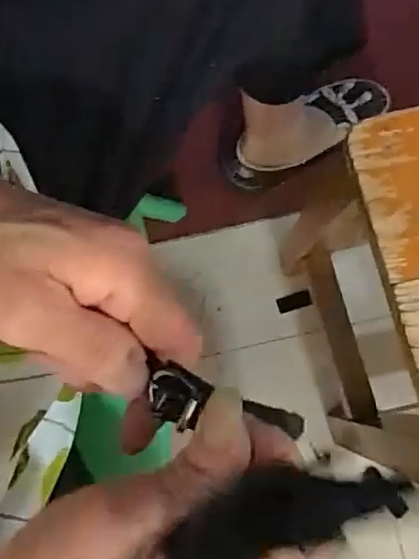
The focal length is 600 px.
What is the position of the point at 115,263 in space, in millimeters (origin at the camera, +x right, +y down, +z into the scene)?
(-33, -7, 210)

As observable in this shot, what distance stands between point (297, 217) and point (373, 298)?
0.130 m

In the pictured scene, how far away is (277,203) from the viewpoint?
72.7 cm

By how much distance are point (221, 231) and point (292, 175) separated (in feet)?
0.376

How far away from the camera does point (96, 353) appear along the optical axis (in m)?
0.216

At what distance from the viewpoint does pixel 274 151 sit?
675mm

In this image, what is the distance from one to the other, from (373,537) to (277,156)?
0.437 m

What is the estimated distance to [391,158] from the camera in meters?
0.349

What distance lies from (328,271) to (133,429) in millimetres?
533

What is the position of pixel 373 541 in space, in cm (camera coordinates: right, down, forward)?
(18.1, 28.1, 71.3)

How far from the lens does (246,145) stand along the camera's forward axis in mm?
663

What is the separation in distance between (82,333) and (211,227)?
54.7 cm

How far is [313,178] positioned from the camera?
70.1 cm

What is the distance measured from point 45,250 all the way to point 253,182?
531 mm

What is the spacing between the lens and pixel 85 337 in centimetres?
21.3

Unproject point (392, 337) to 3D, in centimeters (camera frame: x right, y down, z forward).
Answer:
(21.0, 6.1, 70.7)

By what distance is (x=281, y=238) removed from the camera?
29.12 inches

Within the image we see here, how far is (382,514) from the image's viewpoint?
28.09 inches
